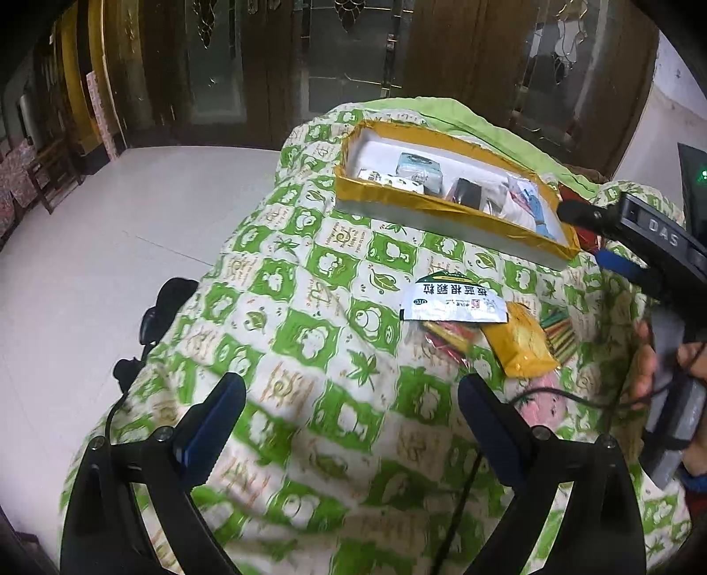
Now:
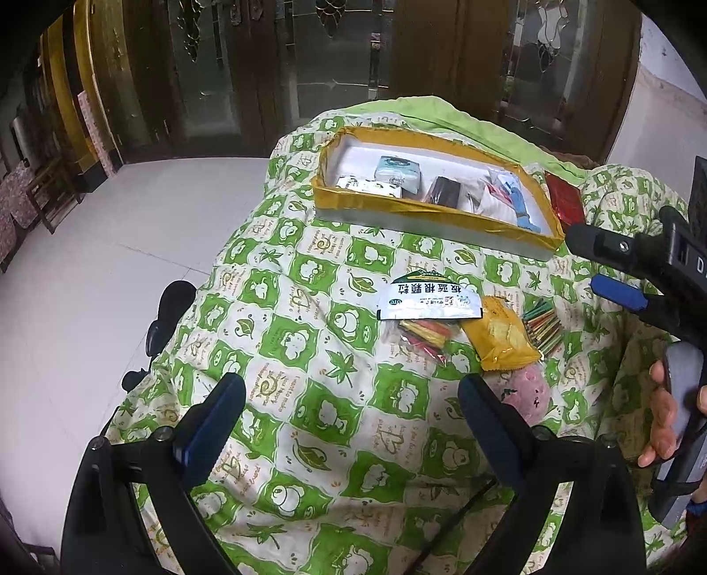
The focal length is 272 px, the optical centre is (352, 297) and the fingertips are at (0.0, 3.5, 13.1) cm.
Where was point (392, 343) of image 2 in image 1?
[414, 344]
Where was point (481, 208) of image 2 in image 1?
[504, 212]
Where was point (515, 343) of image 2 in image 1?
[537, 350]
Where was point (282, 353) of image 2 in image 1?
[298, 351]
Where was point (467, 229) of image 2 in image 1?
[488, 233]
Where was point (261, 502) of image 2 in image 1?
[271, 513]
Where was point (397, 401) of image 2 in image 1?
[419, 407]
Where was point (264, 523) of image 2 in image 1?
[278, 539]
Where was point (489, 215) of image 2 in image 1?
[512, 220]
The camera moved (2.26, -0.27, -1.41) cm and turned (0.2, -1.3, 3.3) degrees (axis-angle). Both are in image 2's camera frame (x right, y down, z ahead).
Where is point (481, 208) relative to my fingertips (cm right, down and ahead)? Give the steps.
Match in image 1: (504, 212)
Lens distortion: too large to triangulate
Depth: about 25.9 cm
Right of the camera: about 14.0 cm
Down from the camera: about -9.7 cm
Offset = (right, down, depth) - fingertips = (14.0, -9.7, 25.9) - (0.0, 3.5, 13.1) = (14.0, -13.2, 12.8) cm
Between the fingers? no
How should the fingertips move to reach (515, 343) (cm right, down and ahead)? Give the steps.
Match in image 1: (537, 350)
Lens distortion: too large to triangulate
Depth: about 17.8 cm
Right of the camera: about 12.5 cm
Down from the camera: about 3.5 cm
Offset = (right, down, depth) - fingertips = (12.5, 3.5, 17.8) - (0.0, 3.5, 13.1) = (12.5, 0.0, 4.7) cm
Between the fingers? no
